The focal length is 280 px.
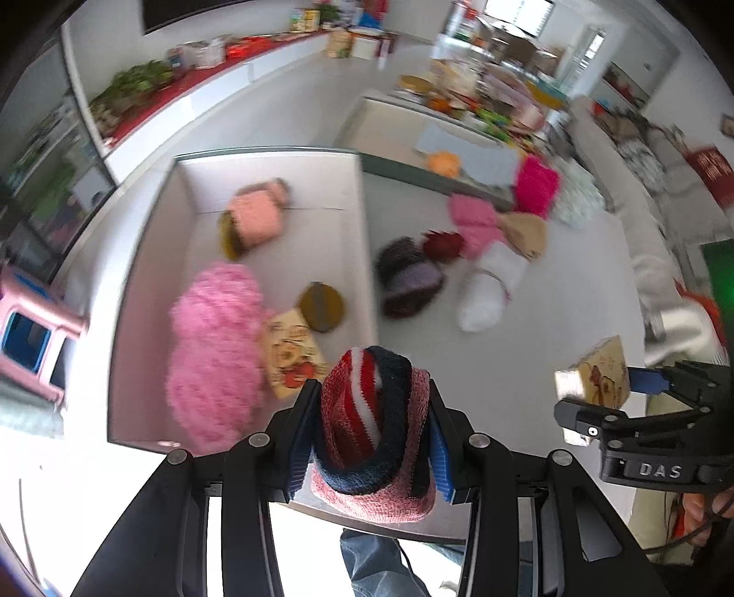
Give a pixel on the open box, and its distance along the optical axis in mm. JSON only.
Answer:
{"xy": [358, 220], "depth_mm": 241}

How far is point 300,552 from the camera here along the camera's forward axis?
59.9 cm

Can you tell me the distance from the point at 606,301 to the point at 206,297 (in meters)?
0.616

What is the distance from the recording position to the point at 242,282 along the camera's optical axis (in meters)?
0.229

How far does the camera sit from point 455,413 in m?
0.091

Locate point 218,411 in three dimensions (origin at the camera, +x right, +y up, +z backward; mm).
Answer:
(-111, -71, -178)

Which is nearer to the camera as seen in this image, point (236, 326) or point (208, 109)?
point (236, 326)

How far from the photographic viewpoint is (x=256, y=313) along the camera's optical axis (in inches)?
9.09

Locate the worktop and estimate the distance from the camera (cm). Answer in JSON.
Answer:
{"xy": [528, 349], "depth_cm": 32.2}

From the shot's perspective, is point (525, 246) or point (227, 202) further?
point (525, 246)

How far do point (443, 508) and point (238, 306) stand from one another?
10.81 inches

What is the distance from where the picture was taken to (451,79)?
79.8 cm

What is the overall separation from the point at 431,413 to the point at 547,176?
0.477 m

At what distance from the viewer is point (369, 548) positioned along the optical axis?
467 mm

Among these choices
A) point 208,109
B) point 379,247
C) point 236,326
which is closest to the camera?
point 236,326

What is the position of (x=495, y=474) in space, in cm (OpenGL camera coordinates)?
(3.3, -4.2, -6.1)

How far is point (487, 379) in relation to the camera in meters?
0.297

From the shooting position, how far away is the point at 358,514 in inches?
3.25

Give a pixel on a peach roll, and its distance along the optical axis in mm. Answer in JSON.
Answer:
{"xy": [255, 220], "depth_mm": 266}

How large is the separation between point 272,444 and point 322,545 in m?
0.844
